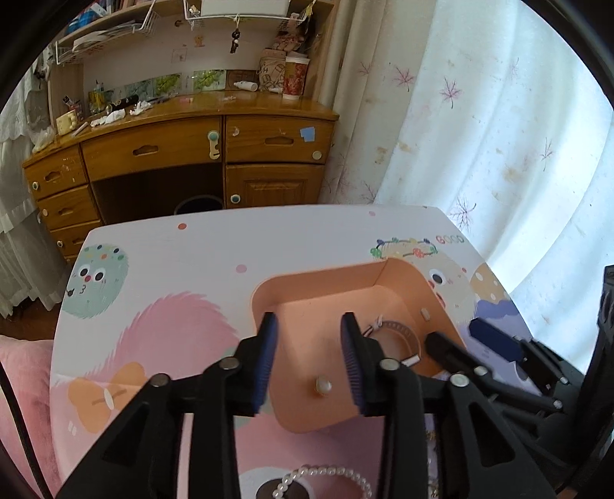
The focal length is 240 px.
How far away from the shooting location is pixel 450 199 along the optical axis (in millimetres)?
422

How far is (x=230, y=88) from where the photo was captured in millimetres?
857

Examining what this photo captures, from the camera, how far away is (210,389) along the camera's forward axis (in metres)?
0.062

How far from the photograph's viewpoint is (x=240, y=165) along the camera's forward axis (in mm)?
675

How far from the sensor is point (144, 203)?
0.921 meters

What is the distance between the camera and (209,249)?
10.60 inches

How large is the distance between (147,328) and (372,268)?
23.8cm

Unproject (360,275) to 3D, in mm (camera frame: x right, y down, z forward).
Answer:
(57, 15, 240)

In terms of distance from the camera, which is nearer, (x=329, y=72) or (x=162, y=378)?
(x=162, y=378)

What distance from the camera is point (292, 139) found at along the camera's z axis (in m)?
0.656

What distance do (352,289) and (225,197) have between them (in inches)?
24.87

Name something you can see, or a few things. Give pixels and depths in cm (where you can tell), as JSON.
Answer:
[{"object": "pearl strand", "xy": [326, 478]}, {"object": "pearl earring", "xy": [323, 386], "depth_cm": 17.8}]

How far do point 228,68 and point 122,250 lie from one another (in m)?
1.035

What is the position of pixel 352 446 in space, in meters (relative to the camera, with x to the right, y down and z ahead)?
(0.038, 0.154, 0.149)

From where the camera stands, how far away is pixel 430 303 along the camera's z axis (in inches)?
8.51

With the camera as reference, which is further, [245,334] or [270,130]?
[270,130]

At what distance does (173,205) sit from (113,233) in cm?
87.2

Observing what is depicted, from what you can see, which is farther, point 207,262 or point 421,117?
point 421,117
